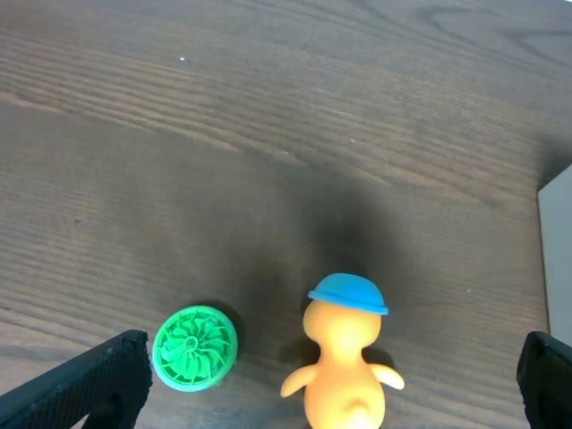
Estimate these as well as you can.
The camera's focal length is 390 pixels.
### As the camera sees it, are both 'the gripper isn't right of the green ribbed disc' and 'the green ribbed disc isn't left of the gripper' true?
no

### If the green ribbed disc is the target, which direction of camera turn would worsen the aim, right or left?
right

